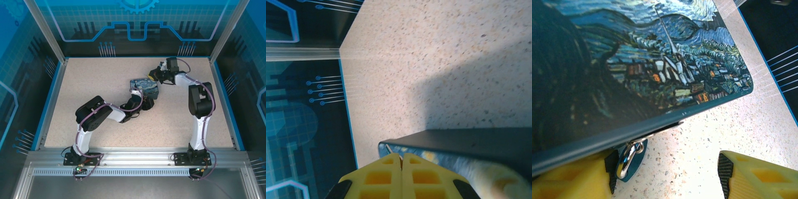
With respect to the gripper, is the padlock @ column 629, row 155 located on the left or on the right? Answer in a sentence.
Pretty sure it's left.
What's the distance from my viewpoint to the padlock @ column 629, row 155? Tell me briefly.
About 3.4 inches from the camera.
